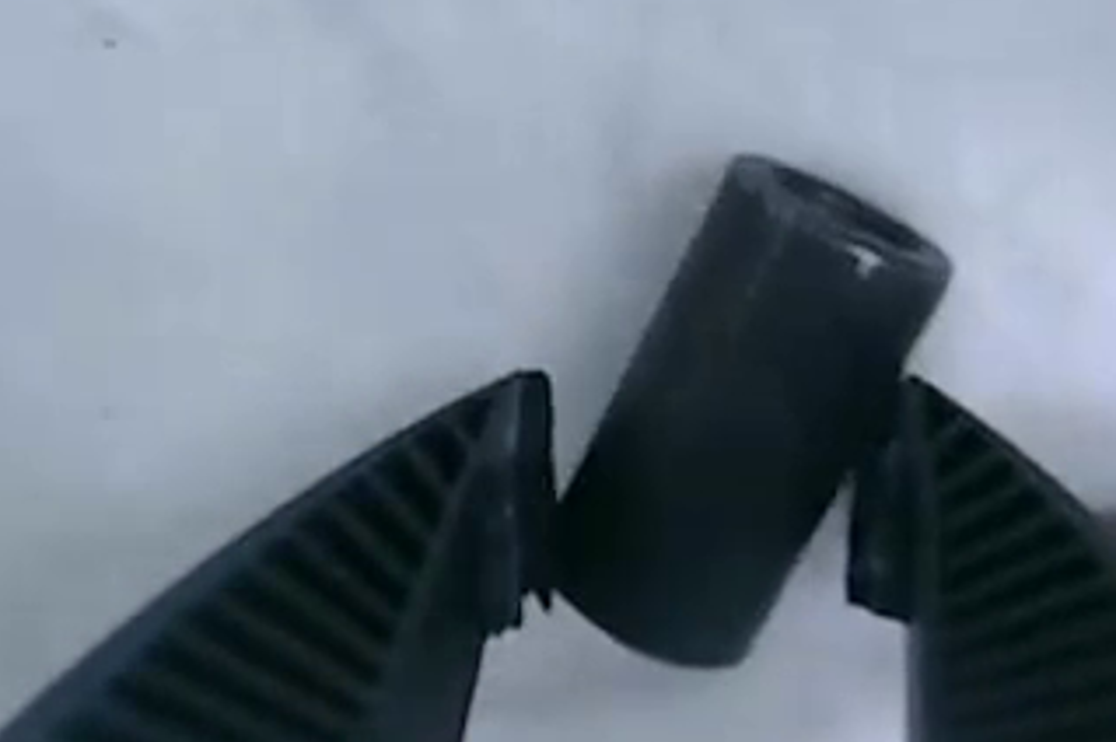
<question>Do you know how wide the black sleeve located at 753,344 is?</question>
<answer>That'd be about 19 mm.</answer>
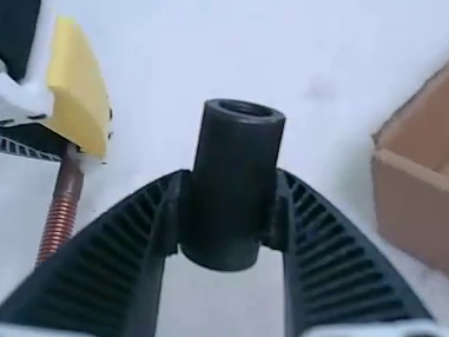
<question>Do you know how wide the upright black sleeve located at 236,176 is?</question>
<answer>That'd be about 19 mm.</answer>
